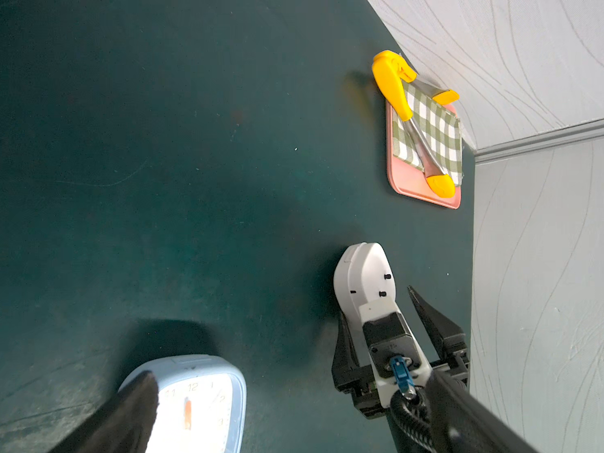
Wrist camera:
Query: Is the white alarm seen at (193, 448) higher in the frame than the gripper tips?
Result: No
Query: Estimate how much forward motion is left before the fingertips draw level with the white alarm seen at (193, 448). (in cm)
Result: 5.2 cm
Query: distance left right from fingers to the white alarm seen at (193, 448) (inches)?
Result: Left 2.9 in
